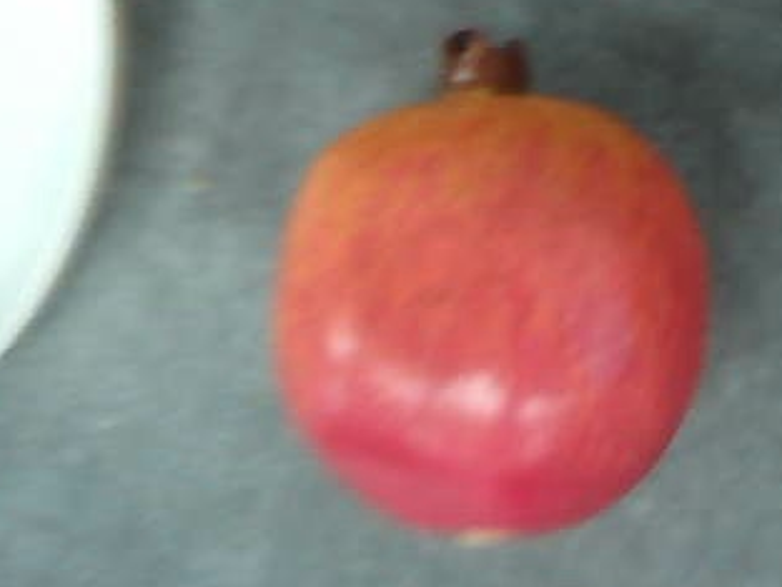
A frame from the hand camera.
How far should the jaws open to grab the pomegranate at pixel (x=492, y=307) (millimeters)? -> approximately 74 mm
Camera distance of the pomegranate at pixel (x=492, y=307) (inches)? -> approximately 6.7 in
